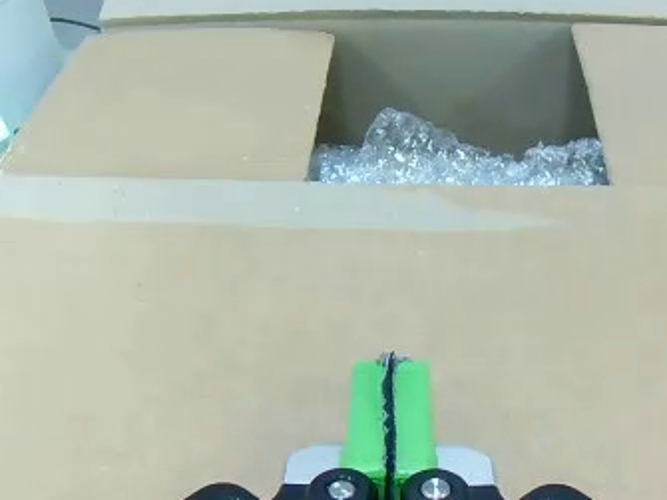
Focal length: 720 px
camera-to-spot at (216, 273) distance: 0.203 m
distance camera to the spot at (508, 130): 0.351 m
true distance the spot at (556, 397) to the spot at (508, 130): 0.212 m
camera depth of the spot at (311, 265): 0.202 m
